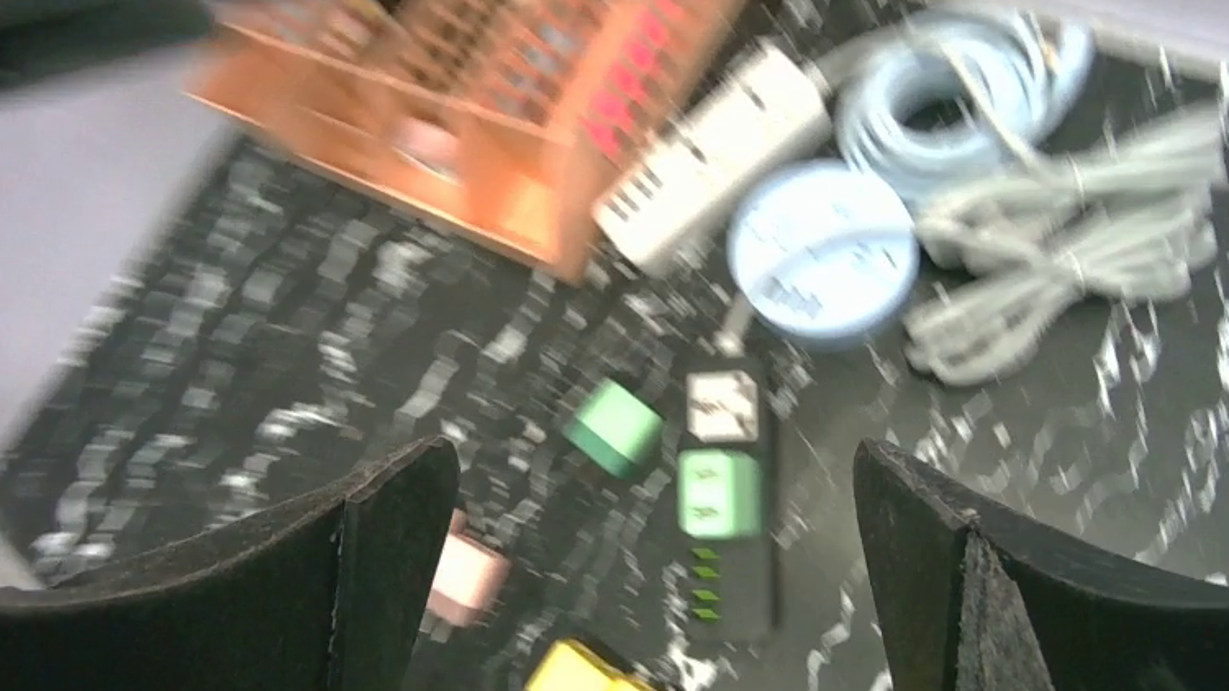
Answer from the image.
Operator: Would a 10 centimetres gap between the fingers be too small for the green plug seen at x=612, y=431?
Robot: No
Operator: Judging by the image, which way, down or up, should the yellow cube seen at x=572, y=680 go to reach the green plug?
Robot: up
